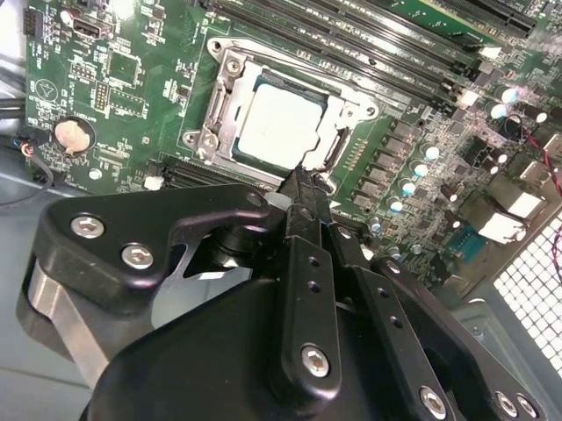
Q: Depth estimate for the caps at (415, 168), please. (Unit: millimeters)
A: ~214 millimeters
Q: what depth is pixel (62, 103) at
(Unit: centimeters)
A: ~20 centimeters
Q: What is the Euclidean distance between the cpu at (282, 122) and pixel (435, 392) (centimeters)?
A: ~16 centimeters
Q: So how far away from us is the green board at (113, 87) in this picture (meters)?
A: ~0.20 meters
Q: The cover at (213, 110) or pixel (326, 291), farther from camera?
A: the cover at (213, 110)
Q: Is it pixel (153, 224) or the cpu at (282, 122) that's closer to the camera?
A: pixel (153, 224)
